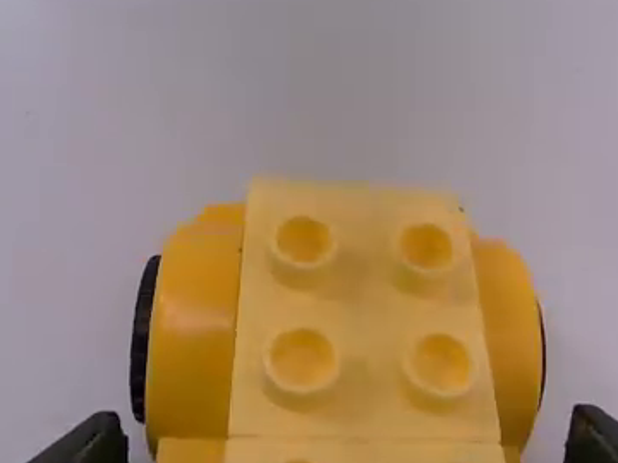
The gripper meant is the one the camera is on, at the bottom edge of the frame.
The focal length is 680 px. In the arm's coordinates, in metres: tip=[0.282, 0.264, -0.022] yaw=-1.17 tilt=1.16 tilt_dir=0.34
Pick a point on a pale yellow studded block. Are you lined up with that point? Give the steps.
Pale yellow studded block: pixel (359, 331)
Going straight down, the gripper lands at: (348, 448)
Offset right in the picture: about -0.003 m
Offset up in the picture: about 0.004 m
Picture right, in the arm's axes = (cos(yaw), sin(yaw)) = (cos(-1.17), sin(-1.17)) = (0.390, -0.921)
Picture up, in the arm's axes = (-sin(yaw), cos(yaw)) = (0.921, 0.390)
Move = offset right * picture right + offset up * picture up = -0.003 * (0.390, -0.921) + 0.004 * (0.921, 0.390) = (0.003, 0.004) m
New position = tip + move = (0.282, 0.264) + (0.003, 0.004) = (0.285, 0.268) m
Length of the move = sqrt(0.003^2 + 0.004^2) = 0.005 m
Lined up (within 0.02 m)? 0.005 < 0.02, so yes
